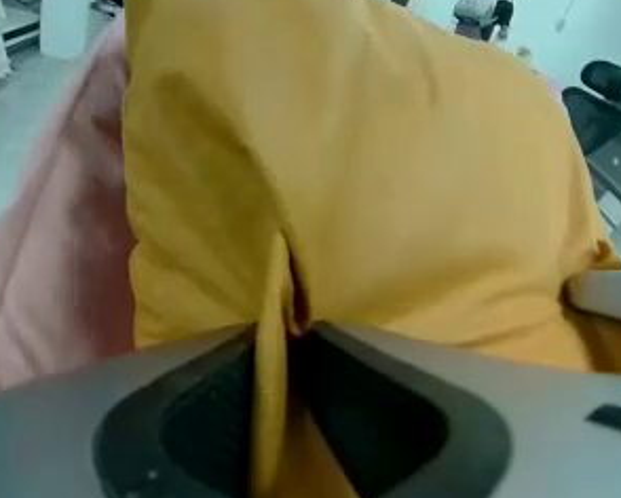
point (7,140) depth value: 0.877 m
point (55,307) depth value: 0.182 m
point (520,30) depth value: 2.588 m
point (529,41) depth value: 2.503 m
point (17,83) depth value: 1.051 m
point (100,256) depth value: 0.202 m
